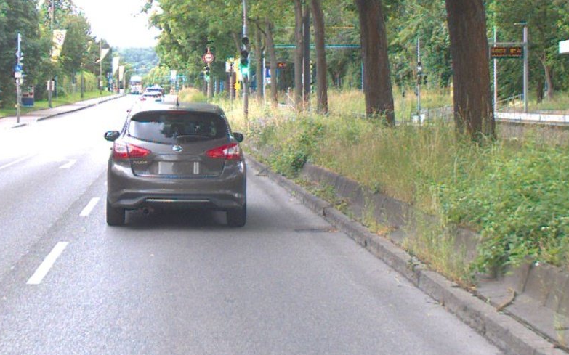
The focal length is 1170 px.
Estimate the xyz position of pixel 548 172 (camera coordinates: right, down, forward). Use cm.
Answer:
(223, -5, 1015)

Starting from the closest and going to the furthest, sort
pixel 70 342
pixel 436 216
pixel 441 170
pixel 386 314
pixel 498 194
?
pixel 70 342, pixel 386 314, pixel 498 194, pixel 436 216, pixel 441 170

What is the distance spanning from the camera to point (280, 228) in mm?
15171

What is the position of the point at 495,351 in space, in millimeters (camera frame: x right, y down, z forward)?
(1303, 1021, 7487)

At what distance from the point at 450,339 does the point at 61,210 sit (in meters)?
9.64

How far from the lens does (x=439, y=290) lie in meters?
9.72

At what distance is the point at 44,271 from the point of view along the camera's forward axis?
1053 cm

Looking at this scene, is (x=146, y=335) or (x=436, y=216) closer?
(x=146, y=335)

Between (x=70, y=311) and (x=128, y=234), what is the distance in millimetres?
5257

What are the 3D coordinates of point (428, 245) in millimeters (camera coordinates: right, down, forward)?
(1290, 585, 10780)

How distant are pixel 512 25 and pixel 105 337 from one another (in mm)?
56628

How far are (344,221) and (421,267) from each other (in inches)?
184

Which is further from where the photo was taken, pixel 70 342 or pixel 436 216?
pixel 436 216

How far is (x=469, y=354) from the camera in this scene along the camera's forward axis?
24.6 ft

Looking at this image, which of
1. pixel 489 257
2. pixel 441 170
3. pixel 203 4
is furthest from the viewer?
pixel 203 4

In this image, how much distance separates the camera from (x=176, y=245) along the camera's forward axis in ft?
41.9

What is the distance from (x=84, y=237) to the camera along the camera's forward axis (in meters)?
13.3

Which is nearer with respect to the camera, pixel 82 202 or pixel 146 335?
pixel 146 335

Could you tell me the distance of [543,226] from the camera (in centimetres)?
907

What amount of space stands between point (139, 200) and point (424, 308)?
554 cm

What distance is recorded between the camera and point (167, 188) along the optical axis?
13.8 meters

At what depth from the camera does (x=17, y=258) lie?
11.4 meters

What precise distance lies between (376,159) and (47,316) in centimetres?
738
